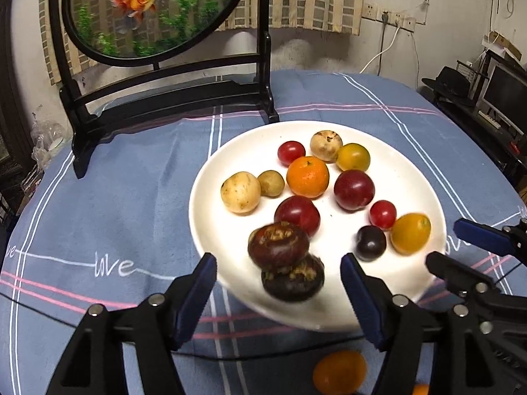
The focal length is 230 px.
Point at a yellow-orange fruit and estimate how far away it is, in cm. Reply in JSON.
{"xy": [411, 233], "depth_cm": 16.4}
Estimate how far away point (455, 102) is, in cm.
75.3
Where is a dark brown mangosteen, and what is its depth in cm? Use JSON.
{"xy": [279, 245], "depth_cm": 14.0}
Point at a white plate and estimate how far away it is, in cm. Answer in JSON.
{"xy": [405, 170], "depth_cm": 24.2}
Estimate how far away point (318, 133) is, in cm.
26.6
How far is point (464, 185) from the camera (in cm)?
24.9
